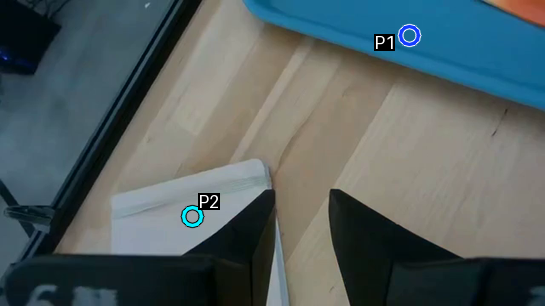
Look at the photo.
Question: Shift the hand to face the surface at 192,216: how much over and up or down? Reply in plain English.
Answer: 8.7 centimetres left and 8.3 centimetres down, then it's aligned.

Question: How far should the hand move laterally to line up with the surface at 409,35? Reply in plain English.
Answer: Estimate: 9.7 centimetres right.

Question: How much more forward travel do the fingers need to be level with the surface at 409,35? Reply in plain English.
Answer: 14.4 centimetres.

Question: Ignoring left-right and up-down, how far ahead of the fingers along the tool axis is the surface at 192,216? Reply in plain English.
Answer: 12.2 centimetres from the fingertips.

